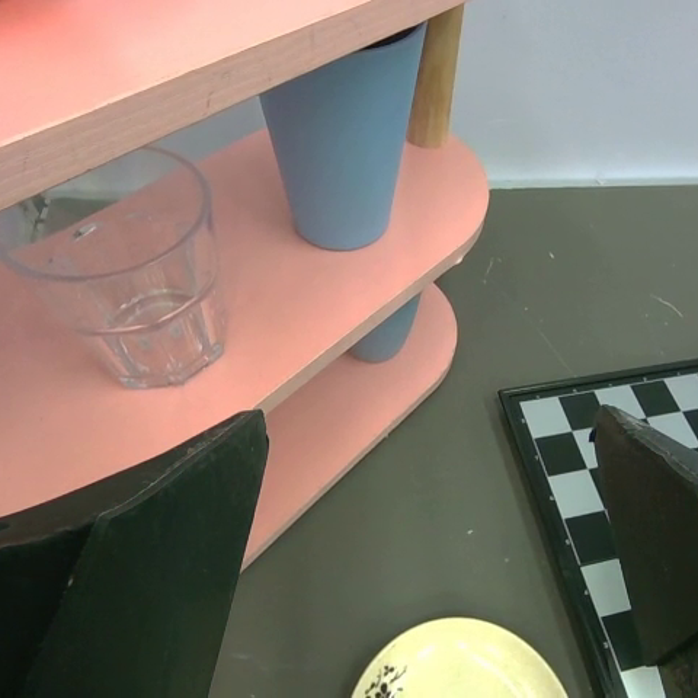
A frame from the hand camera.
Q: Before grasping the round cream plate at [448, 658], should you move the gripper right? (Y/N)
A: Y.
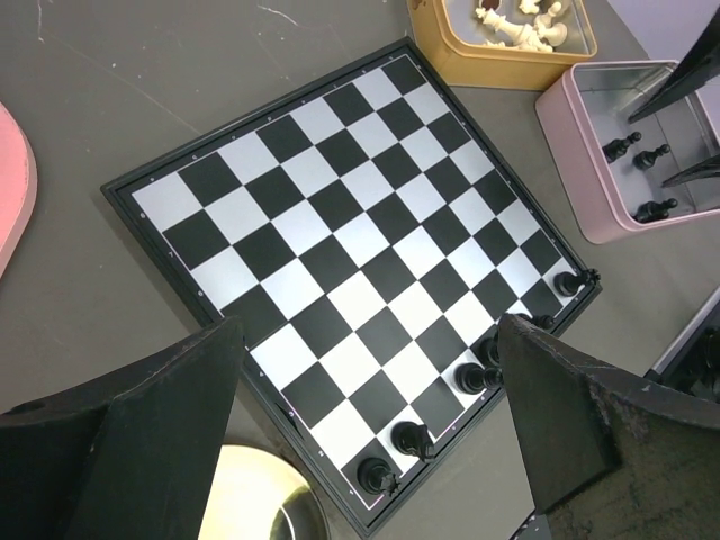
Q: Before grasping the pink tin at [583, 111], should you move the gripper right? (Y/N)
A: Y.
